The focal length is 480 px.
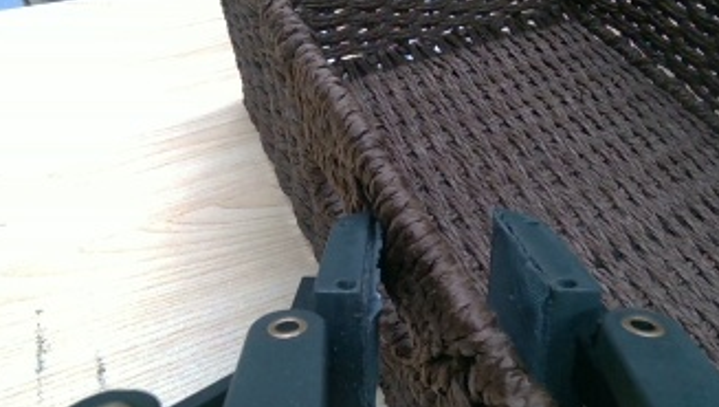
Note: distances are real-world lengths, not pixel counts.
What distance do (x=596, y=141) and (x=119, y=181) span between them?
9.94 inches

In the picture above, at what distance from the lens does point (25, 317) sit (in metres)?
0.201

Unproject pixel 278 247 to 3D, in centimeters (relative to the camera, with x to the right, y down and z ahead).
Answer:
(-3.8, 2.1, 22.5)

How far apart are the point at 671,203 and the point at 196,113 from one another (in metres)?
0.261

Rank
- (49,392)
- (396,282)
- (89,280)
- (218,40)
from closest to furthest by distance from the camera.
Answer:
1. (396,282)
2. (49,392)
3. (89,280)
4. (218,40)

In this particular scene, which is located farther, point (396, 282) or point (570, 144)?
point (570, 144)

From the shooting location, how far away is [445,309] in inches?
3.11

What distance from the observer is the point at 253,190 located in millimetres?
249

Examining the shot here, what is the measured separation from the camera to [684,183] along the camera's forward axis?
0.765 feet

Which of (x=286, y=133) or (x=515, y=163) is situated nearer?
(x=286, y=133)

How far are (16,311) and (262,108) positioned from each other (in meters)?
0.135

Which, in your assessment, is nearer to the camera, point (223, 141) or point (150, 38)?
point (223, 141)

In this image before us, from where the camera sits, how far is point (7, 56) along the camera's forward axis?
12.67 inches

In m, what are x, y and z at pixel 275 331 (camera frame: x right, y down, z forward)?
(-0.012, 0.019, 0.070)

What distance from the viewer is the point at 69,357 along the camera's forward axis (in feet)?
0.624

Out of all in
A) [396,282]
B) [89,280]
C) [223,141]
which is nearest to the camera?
[396,282]

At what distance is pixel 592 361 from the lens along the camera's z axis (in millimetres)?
69

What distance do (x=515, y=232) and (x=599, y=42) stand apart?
27.5cm

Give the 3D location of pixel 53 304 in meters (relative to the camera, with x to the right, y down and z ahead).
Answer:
(-0.128, 0.043, 0.205)

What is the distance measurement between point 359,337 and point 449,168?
180 mm

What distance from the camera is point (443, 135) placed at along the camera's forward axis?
0.848ft

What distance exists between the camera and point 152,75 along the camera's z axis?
1.020ft

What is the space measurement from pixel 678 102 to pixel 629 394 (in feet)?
0.908
